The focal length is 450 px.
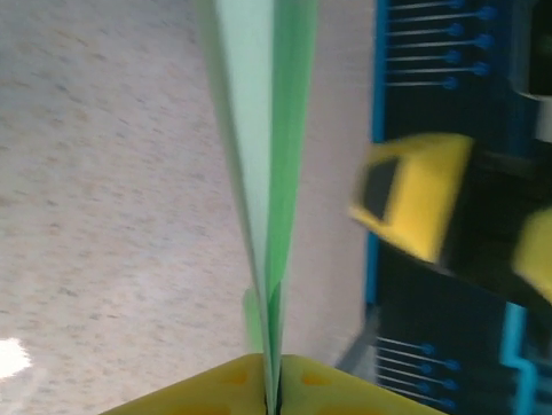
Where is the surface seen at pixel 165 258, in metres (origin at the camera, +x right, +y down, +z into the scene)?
(-0.068, 0.031, 0.272)

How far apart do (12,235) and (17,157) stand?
33 millimetres

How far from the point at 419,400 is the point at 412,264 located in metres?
0.238

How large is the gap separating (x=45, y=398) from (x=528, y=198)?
23.5cm

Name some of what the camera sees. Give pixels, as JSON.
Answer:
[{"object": "paper", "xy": [259, 156]}]

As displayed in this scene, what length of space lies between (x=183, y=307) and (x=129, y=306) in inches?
1.97

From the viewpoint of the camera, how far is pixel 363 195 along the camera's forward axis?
170 mm

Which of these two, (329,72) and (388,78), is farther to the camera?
(388,78)

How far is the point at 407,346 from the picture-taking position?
2.413 ft

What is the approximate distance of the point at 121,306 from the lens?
244 millimetres

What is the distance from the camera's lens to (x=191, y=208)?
0.290 metres

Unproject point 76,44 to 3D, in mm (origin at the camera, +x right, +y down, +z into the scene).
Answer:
(-92, -75, 202)

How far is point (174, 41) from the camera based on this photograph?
261mm

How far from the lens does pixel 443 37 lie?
0.631 metres

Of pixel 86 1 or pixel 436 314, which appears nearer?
pixel 86 1

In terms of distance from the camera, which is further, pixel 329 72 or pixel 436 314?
pixel 436 314

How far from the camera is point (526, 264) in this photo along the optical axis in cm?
11.4

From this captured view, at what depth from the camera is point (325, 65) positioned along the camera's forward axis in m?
0.461
